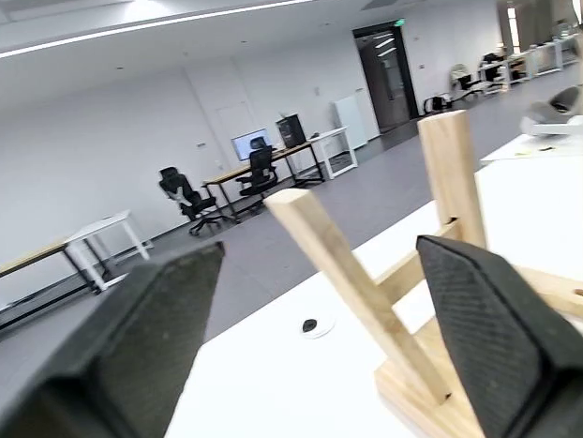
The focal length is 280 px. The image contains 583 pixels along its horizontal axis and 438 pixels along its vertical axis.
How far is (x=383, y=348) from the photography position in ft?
0.746

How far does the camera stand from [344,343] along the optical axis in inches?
15.05

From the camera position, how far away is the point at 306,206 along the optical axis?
0.582 ft

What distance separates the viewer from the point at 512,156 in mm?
808

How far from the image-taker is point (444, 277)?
78mm

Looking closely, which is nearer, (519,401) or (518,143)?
(519,401)

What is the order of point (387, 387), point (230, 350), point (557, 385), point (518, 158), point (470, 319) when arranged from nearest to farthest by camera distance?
point (557, 385)
point (470, 319)
point (387, 387)
point (230, 350)
point (518, 158)

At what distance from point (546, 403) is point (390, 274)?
0.191 m

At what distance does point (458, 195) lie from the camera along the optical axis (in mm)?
244

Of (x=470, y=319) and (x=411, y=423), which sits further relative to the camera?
(x=411, y=423)

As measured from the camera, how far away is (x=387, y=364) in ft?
0.928

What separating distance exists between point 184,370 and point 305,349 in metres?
0.359

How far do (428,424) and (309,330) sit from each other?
21.8 cm

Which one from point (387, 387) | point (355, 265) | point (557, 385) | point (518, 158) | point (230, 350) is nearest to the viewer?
point (557, 385)

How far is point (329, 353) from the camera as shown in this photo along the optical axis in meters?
0.373

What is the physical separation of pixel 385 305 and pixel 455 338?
5.41 inches

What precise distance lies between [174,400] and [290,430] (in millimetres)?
290

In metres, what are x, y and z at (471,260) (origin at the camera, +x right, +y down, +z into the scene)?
(0.044, 0.010, 0.067)

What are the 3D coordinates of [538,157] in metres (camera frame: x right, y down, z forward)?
(0.652, -0.163, 0.739)

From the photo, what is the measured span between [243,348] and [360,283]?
31.8 centimetres

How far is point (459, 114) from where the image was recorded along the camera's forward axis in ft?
0.738

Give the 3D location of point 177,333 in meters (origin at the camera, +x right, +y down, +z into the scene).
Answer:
(-0.028, 0.028, 0.070)
